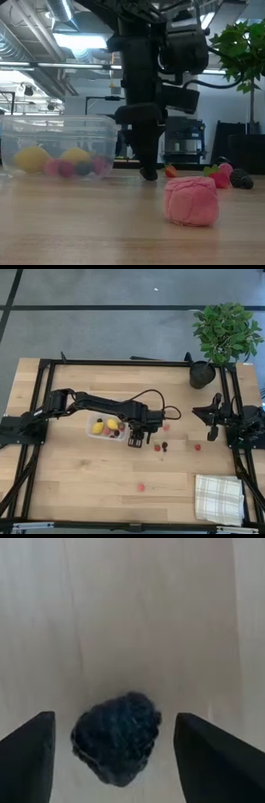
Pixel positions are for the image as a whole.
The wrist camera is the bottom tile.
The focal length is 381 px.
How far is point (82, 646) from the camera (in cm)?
12.0
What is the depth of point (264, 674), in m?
0.12
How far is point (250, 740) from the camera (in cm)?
11.9
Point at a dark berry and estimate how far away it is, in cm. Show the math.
Position in the image: (115, 739)
Edges: (88, 766), (152, 702)
Apparent size = sqrt((152 - 88)**2 + (766 - 702)**2) = 91 px
Real size ~ 2.6 cm
Depth = focal length * real size / apparent size = 381 * 2.6 / 91 = 10.9 cm
